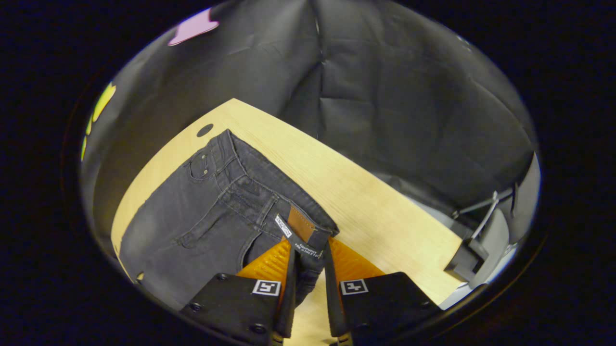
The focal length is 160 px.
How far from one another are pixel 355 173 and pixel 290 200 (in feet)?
0.305

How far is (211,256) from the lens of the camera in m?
0.137

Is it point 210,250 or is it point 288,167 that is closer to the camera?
point 210,250

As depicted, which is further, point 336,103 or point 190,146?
point 336,103

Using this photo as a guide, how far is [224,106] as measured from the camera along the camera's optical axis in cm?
40.6

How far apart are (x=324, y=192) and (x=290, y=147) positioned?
0.105 metres

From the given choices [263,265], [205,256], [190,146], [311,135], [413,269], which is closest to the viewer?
[263,265]

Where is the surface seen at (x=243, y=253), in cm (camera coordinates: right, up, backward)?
(-7.1, -9.5, -13.8)

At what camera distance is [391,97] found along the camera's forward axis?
0.522 m

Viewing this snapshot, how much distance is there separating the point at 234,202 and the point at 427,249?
0.246 meters

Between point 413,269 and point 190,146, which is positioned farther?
point 190,146

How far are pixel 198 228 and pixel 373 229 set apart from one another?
221mm

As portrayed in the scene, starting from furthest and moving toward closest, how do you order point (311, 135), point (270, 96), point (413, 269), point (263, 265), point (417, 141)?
point (311, 135) → point (417, 141) → point (270, 96) → point (413, 269) → point (263, 265)

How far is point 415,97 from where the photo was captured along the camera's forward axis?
18.00 inches

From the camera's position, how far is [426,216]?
5.73 inches

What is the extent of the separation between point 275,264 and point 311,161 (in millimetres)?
161

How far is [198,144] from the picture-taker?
296mm

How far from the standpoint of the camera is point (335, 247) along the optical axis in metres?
0.117

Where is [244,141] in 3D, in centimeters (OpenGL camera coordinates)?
(-11.7, 7.2, -25.5)

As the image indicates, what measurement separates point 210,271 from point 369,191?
22.8 cm

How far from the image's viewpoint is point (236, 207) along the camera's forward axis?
17.5cm

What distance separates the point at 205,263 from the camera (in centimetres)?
13.0

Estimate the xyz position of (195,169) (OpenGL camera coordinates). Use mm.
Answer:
(-206, 14, -226)
